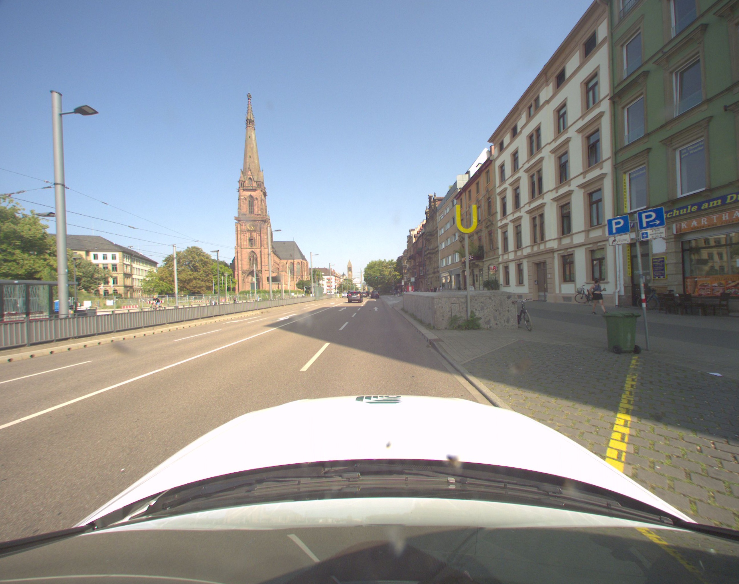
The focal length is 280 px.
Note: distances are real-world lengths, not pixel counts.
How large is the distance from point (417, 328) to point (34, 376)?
10.0m

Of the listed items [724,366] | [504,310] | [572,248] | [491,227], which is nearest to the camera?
[724,366]

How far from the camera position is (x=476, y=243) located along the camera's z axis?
117ft

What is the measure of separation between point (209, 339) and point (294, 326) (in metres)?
3.57

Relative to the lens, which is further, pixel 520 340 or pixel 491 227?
pixel 491 227

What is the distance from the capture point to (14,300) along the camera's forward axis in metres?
16.7

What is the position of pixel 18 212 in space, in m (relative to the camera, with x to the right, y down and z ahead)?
(-64.42, -13.90, 50.00)

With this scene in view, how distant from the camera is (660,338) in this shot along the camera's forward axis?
24.9 ft

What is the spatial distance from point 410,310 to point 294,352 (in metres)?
11.1

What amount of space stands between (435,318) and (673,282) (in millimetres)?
11408

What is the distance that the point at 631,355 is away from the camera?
6.05m

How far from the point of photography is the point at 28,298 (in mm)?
17400

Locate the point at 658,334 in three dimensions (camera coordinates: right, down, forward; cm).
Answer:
(816, 125, 796)

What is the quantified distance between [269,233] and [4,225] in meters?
52.4

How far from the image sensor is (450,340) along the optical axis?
25.5 feet

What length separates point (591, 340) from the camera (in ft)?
26.3

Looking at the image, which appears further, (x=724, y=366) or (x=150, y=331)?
(x=150, y=331)

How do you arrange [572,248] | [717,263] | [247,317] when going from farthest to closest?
[247,317], [572,248], [717,263]

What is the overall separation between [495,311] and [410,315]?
623 centimetres

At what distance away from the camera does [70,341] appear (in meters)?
9.92

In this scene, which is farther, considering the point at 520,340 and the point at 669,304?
the point at 669,304

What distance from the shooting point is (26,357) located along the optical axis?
8.27 metres

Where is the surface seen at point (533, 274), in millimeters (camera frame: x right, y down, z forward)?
(13215, -1323, 22942)
